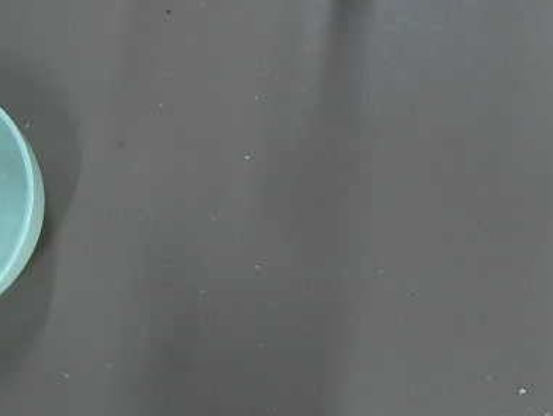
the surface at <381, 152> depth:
392 mm
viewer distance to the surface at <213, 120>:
406 mm
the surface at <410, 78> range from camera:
396 mm
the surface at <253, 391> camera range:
380 mm
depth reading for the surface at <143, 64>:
417 mm
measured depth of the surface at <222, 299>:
389 mm
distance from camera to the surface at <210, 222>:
397 mm
